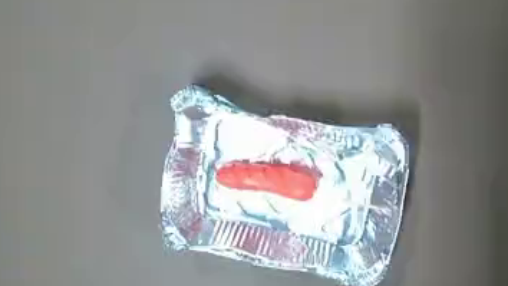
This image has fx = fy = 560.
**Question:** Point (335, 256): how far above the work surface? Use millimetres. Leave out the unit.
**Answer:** 30

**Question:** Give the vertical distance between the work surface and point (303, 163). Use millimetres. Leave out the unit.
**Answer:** 21

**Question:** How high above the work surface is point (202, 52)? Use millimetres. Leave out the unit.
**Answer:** 0

